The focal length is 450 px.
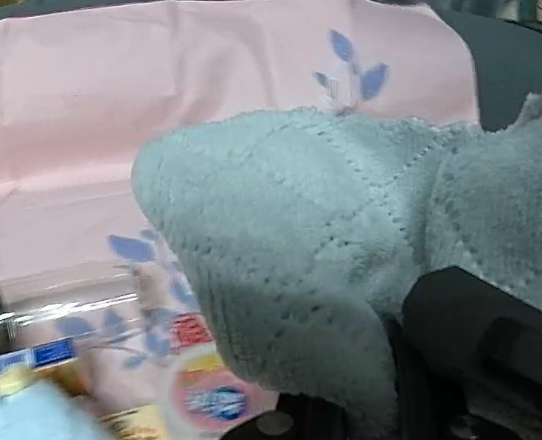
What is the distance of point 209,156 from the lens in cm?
10.6

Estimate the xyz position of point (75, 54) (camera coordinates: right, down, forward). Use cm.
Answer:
(-27.0, -21.3, 53.5)

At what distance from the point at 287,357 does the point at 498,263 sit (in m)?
0.049

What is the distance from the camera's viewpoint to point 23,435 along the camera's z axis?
0.679ft

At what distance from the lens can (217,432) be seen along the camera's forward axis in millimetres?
203

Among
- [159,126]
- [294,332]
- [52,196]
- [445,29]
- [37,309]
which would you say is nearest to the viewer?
[294,332]

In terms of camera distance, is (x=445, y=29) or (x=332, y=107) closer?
(x=332, y=107)

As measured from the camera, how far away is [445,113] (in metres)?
0.679

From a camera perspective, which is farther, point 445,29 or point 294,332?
point 445,29

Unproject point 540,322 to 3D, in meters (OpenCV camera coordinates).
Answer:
(0.049, 0.020, 0.072)

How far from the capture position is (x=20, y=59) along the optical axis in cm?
51.2

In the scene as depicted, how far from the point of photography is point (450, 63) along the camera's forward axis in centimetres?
66.5

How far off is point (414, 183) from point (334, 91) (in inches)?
21.28

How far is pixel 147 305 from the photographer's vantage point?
16.02 inches

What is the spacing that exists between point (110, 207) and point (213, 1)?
1.072 feet

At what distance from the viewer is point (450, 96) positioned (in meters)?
0.672

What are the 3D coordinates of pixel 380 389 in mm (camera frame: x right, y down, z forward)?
(22, 35, 88)

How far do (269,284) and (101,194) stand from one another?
1.662 ft

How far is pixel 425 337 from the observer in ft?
0.270

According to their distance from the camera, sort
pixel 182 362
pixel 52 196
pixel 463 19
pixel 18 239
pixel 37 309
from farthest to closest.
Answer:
pixel 463 19 → pixel 52 196 → pixel 18 239 → pixel 37 309 → pixel 182 362

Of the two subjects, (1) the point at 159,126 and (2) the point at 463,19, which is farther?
(2) the point at 463,19

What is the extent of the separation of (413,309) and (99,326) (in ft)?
1.178
